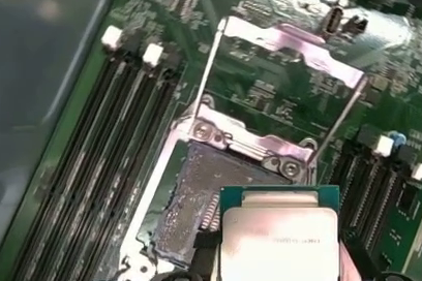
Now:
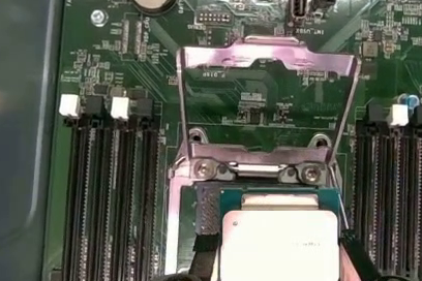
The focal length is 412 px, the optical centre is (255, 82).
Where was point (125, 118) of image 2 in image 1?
[153, 64]
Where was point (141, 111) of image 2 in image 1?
[168, 62]
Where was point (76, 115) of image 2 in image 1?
[114, 46]
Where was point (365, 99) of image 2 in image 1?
[360, 123]
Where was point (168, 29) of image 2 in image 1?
[214, 4]
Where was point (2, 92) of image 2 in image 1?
[60, 6]
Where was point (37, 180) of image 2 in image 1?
[62, 89]
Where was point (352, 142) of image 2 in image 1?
[335, 155]
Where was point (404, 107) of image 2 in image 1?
[390, 141]
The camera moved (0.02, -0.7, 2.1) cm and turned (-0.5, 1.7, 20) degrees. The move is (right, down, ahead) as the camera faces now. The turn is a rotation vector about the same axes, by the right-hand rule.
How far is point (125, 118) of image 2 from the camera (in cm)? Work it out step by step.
Same point in image 1: (153, 64)
Lens distortion: small
With the camera's turn undone = (153, 64) rotated by (0.5, -1.7, -20) degrees = (140, 99)
Shift in y = 99 − 118 = -19 px
Pixels from centre = 99 − 82 = 17 px
Depth = (focal length × move down − pixels from centre × move ahead) / shift = (412 × (-0.7) − 17 × 2.1) / (-19) = (-288.4 − 35.7) / (-19) = -324.1 / (-19) = 17.1 cm
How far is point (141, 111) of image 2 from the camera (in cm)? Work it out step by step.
Same point in image 1: (168, 62)
Lens distortion: small
With the camera's turn undone = (168, 62) rotated by (0.5, -1.7, -20) degrees = (153, 92)
Shift in y = 92 − 111 = -19 px
Pixels from centre = 92 − 82 = 10 px
Depth = (focal length × move down − pixels from centre × move ahead) / shift = (412 × (-0.7) − 10 × 2.1) / (-19) = (-288.4 − 21) / (-19) = -309.4 / (-19) = 16.3 cm
